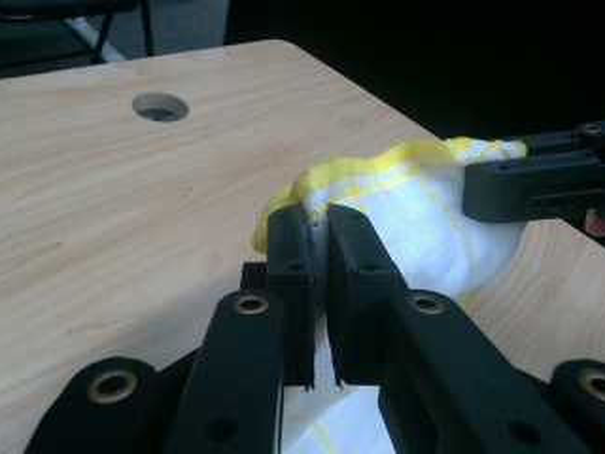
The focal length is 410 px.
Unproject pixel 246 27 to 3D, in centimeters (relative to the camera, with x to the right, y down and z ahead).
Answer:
(-13.7, -48.8, 99.4)

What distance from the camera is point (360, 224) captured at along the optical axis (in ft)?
0.317

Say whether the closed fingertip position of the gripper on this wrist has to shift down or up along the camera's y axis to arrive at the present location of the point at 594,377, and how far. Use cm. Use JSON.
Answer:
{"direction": "down", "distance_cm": 1.9}

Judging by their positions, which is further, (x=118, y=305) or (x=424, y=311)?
(x=118, y=305)

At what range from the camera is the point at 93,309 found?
21.6 centimetres

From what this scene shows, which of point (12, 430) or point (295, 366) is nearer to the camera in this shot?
point (295, 366)

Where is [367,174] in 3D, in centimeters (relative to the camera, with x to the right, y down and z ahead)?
(2.0, -1.6, 13.0)

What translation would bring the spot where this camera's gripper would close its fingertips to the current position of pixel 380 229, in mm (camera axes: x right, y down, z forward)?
(20, -1, 11)

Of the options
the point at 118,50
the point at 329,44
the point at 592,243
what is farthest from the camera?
the point at 118,50

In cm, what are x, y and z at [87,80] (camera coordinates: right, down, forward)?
(-19.7, -13.5, 36.3)

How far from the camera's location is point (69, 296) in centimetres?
21.7

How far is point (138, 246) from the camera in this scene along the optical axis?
25.3cm

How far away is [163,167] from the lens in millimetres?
310

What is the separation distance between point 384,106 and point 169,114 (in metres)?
0.248

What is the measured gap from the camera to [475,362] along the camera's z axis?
2.31 inches

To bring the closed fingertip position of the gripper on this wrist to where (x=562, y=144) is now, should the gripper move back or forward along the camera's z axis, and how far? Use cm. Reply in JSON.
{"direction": "forward", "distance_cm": 4.2}

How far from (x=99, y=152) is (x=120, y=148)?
0.053 ft

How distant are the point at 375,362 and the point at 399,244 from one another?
0.054 m

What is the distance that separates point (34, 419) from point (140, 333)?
0.194ft

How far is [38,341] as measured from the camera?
19.6cm

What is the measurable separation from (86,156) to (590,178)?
0.989 ft

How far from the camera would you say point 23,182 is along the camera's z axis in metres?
0.262

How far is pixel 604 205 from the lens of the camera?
0.142 m

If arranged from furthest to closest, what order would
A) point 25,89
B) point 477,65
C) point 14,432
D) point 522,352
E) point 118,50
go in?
point 118,50 → point 477,65 → point 25,89 → point 522,352 → point 14,432

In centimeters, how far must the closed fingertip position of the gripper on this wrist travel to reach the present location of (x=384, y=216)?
2.7

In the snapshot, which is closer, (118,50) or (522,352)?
(522,352)

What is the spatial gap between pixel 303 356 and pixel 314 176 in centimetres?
5.5
